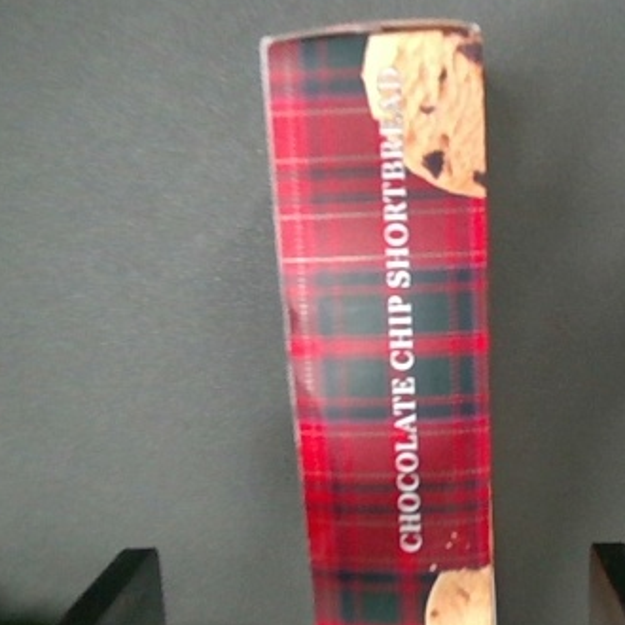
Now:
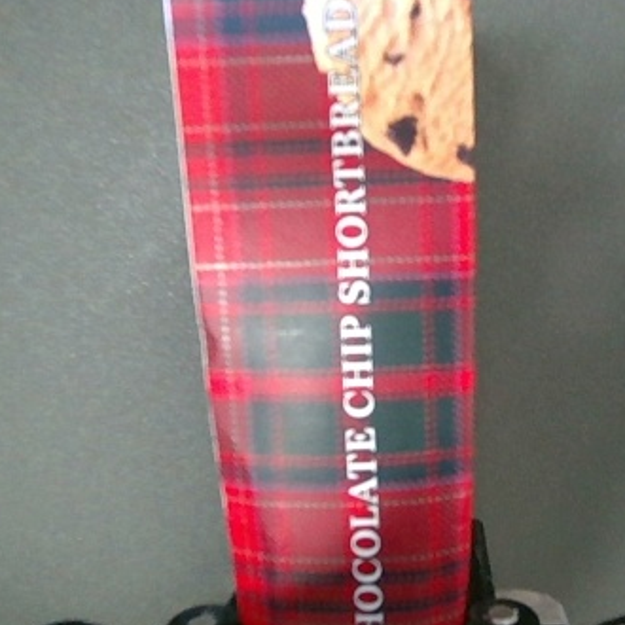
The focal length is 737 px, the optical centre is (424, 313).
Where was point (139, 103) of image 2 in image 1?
[193, 117]
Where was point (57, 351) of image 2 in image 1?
[121, 327]
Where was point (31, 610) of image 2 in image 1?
[94, 551]
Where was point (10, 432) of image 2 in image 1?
[79, 397]
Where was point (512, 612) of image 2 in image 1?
on the gripper
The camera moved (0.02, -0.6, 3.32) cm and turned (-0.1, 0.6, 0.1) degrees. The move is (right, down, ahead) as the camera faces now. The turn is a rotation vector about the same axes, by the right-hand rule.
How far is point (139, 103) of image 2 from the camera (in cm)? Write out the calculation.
Match in image 1: (193, 117)
Lens distortion: small
Corrected for the turn = (193, 117) rotated by (0.1, -0.6, -0.1) degrees = (184, 115)
Parallax in x = 184 - 139 = 45 px
Pixels from centre = 184 - 424 = -240 px
Depth = (focal length * move right - pixels from centre * move ahead) / parallax = (737 * 0.02 - (-240) * 3.32) / 45 = (14.74 - (-796.8)) / 45 = 811.54 / 45 = 18.0 cm
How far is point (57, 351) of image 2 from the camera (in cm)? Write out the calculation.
Match in image 1: (121, 327)
Lens distortion: small
Corrected for the turn = (121, 327) rotated by (0.1, -0.6, -0.1) degrees = (112, 326)
Parallax in x = 112 - 57 = 55 px
Pixels from centre = 112 - 424 = -312 px
Depth = (focal length * move right - pixels from centre * move ahead) / parallax = (737 * 0.02 - (-312) * 3.32) / 55 = (14.74 - (-1035.84)) / 55 = 1050.58 / 55 = 19.1 cm
